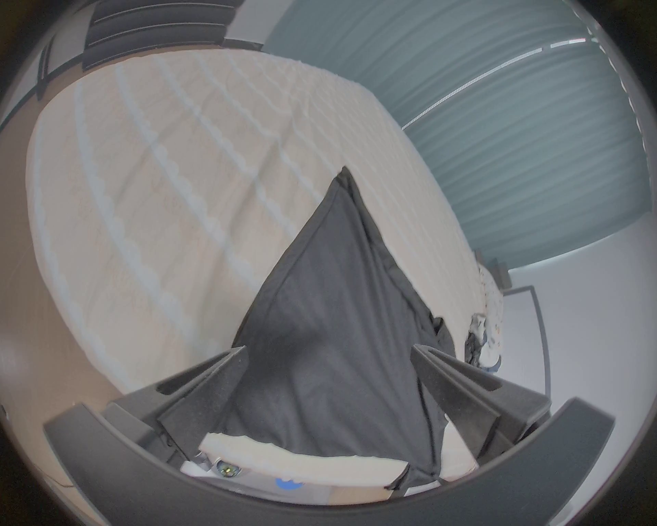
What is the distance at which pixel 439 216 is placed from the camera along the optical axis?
702 millimetres

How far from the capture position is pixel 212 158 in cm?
16.2

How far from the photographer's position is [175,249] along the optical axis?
0.408ft

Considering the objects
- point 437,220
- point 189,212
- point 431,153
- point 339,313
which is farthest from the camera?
point 431,153

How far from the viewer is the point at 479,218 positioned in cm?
125.1

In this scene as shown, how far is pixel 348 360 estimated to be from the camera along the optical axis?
0.202 meters

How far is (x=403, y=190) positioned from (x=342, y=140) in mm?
251

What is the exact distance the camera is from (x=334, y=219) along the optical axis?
10.02 inches

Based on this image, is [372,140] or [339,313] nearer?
[339,313]

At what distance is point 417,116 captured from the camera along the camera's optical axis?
102.0 cm

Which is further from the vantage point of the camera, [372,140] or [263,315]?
[372,140]

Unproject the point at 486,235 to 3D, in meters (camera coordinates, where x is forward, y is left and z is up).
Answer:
(1.303, -1.477, 0.258)

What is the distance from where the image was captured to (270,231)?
0.190 meters

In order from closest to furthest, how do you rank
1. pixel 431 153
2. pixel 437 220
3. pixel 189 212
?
pixel 189 212, pixel 437 220, pixel 431 153

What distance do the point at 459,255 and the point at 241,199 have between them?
97.8 centimetres

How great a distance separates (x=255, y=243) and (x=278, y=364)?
0.122 meters

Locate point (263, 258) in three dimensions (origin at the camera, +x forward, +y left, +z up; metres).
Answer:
(0.176, 0.065, 0.005)

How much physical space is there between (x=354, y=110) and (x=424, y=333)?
27.16 inches

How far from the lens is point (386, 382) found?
232 millimetres

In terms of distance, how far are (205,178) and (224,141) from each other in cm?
6.6

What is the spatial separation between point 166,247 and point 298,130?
276 mm

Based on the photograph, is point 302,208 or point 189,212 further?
point 302,208

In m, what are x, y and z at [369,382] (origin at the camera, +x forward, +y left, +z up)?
(0.212, -0.056, -0.164)
